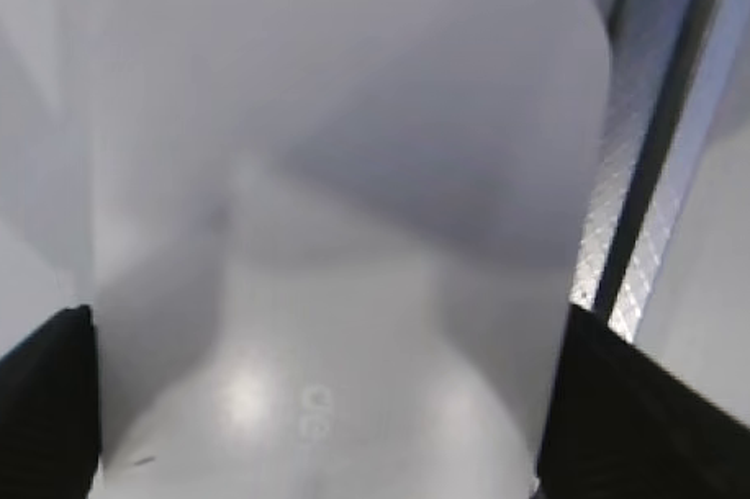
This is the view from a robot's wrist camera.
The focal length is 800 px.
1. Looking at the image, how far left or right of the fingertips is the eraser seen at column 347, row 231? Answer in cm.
right by 0.4
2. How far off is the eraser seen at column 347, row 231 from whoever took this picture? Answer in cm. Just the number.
10.0
